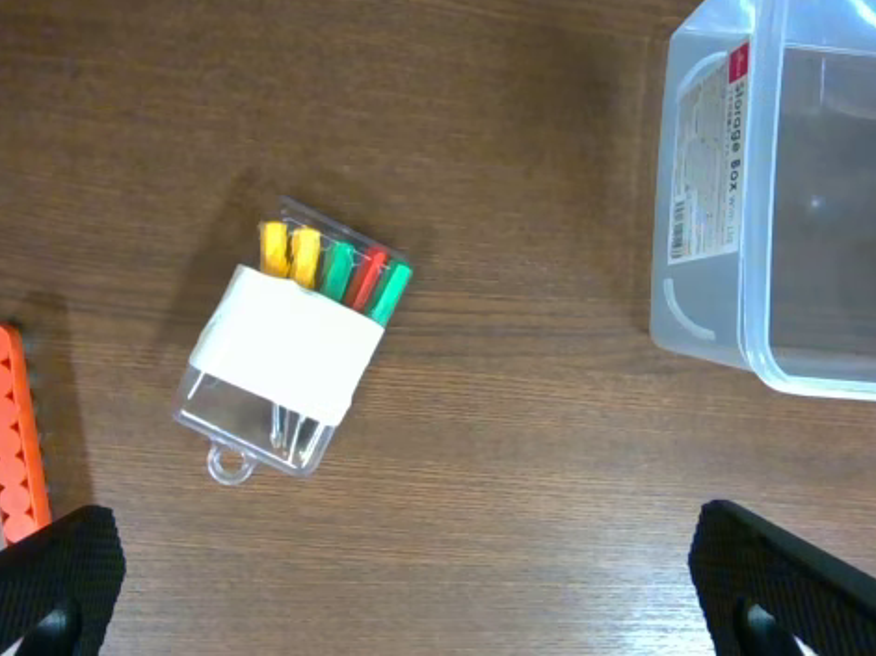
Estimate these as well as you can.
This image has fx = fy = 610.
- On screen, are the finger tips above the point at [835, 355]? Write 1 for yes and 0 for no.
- 0
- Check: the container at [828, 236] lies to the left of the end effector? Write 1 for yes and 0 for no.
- 0
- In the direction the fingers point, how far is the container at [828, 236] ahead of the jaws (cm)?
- 23.3 centimetres
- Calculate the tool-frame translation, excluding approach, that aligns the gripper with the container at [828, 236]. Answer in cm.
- 21.9 centimetres right, 2.6 centimetres down
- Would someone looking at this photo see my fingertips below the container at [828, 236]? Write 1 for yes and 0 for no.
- 1
